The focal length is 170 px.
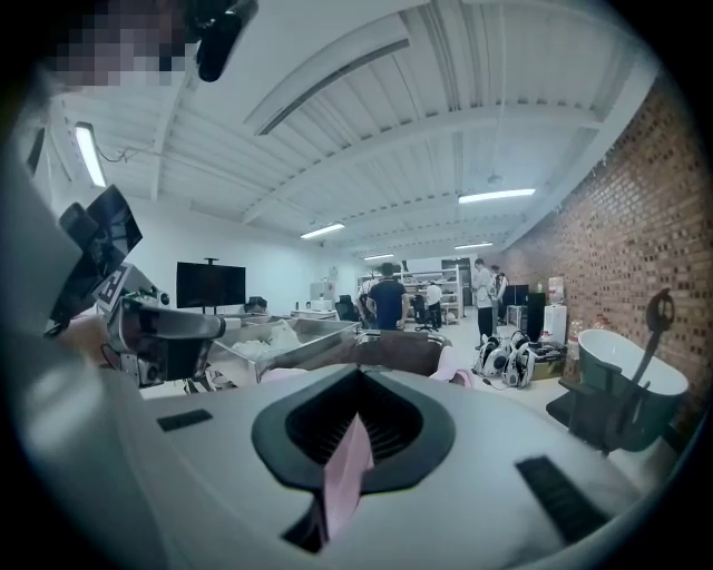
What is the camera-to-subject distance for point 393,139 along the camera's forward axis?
1.372m

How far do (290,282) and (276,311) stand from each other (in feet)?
2.682

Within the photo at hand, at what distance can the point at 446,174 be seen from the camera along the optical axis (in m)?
2.051

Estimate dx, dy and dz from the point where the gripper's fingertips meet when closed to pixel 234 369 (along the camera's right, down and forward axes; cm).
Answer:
(-24.6, 13.1, 16.9)

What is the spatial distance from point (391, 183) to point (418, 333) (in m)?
2.548

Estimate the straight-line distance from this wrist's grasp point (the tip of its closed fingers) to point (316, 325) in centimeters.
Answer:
65.6

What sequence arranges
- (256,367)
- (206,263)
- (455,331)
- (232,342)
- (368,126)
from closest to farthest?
1. (256,367)
2. (232,342)
3. (368,126)
4. (206,263)
5. (455,331)

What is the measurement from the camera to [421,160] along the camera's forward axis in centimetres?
185.2

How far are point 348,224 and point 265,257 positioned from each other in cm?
209.8

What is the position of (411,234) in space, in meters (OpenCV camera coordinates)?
(1.468, -1.238, 4.338)

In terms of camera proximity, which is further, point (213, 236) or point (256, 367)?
point (213, 236)

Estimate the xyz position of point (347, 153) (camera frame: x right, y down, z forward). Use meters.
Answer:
(-0.120, -1.466, 1.661)

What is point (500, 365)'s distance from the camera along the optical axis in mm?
1568

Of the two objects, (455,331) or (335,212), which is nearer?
(335,212)

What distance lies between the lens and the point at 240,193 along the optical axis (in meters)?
2.317

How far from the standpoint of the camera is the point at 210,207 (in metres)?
2.450

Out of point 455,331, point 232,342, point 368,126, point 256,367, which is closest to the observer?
point 256,367

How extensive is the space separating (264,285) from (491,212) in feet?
17.883

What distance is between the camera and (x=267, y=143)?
4.773 feet

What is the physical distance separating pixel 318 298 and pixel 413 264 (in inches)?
119.44

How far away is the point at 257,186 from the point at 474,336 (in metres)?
5.249

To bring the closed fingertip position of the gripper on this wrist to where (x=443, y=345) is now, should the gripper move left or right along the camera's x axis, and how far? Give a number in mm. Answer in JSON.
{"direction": "right", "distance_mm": 240}

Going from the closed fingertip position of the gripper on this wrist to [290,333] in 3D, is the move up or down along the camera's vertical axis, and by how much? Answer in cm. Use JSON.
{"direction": "down", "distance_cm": 12.9}

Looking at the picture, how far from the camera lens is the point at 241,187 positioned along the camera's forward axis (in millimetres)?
2178

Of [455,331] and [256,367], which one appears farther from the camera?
[455,331]

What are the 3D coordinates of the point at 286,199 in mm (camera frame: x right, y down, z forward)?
(-1280, -1455, 2739)

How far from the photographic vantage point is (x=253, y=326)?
561mm
